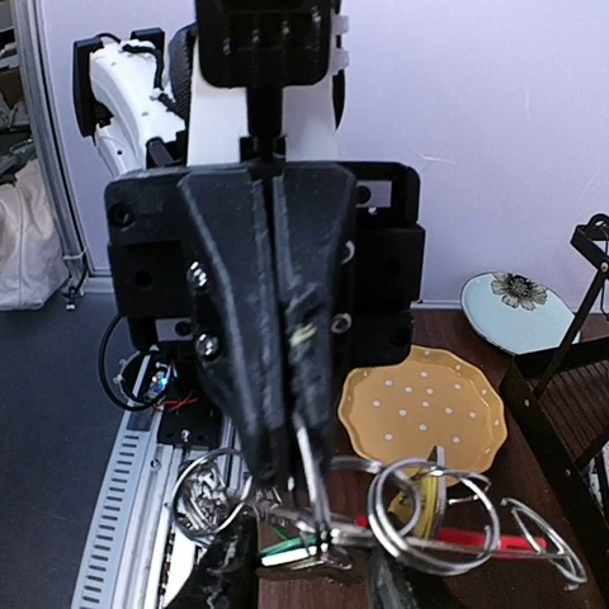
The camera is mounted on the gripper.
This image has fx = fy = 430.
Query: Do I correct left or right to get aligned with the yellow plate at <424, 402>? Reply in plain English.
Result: Should be right.
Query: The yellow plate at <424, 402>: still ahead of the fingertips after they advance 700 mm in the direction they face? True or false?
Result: False.
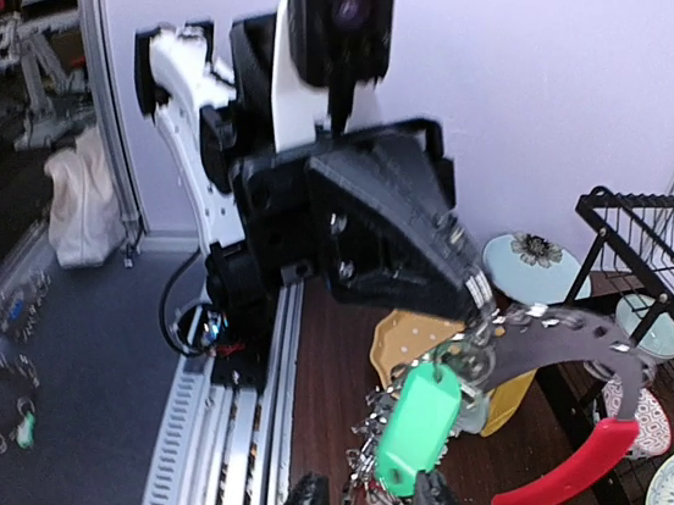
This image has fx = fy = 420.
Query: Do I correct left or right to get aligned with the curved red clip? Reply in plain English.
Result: Should be right.
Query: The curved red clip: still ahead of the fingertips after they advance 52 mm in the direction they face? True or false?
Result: False.
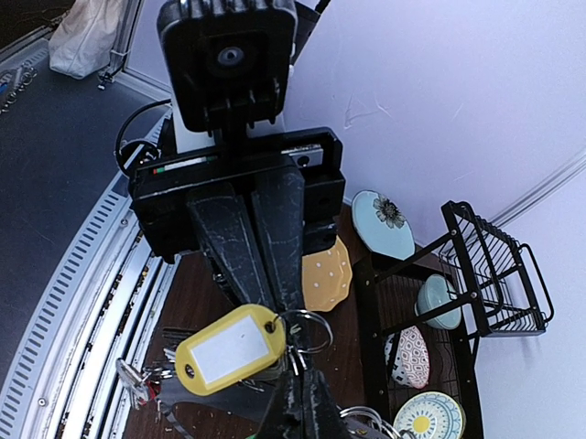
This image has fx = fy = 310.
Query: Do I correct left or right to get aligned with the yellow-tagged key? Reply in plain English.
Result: Should be left.
